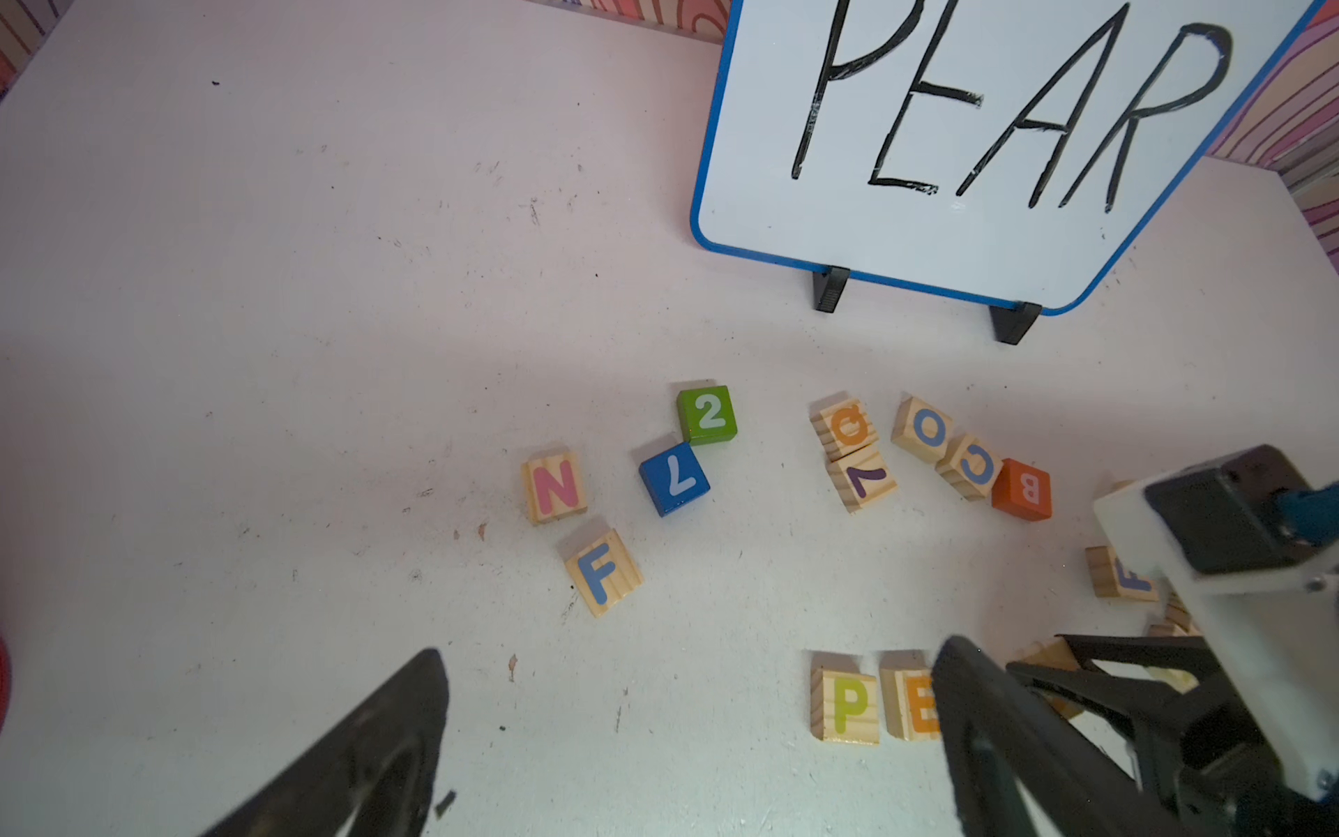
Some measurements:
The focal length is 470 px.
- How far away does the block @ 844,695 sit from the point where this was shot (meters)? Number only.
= 0.236
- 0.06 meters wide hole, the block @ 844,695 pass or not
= Yes
